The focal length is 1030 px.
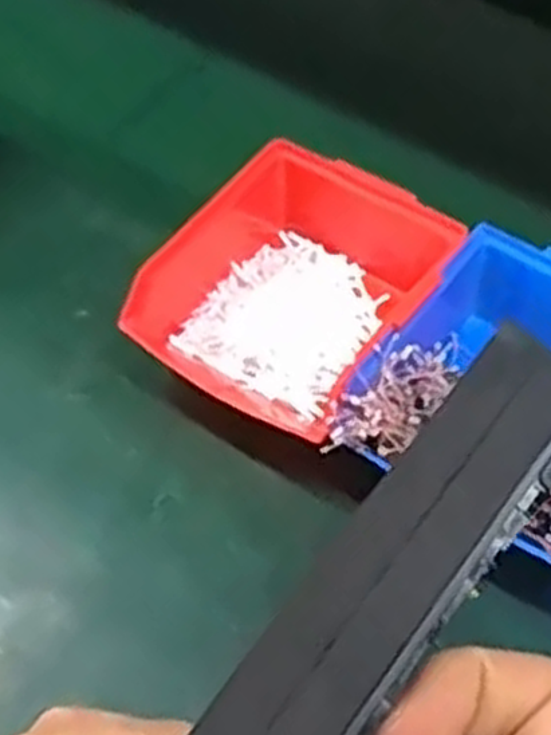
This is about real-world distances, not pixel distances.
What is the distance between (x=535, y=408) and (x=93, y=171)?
48.0cm

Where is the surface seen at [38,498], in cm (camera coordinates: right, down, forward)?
(-11.0, 6.1, 50.3)

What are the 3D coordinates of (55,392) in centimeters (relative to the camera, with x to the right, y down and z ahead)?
(-10.9, 1.2, 53.1)

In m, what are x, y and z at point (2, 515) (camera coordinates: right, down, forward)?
(-0.125, 0.068, 0.498)

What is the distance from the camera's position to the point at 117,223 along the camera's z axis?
0.610m

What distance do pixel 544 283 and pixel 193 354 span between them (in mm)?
180

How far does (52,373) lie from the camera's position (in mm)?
536

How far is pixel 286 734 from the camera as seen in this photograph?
185 millimetres

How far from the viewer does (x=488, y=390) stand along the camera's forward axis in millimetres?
204

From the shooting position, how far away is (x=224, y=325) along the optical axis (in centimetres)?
53.5

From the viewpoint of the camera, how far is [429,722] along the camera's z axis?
19.4 cm

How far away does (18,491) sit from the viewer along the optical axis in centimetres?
50.5

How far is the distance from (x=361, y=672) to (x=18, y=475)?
34.9cm

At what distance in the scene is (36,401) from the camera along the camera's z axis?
0.527 meters

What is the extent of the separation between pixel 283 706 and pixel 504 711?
0.153 ft

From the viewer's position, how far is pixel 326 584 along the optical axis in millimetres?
193
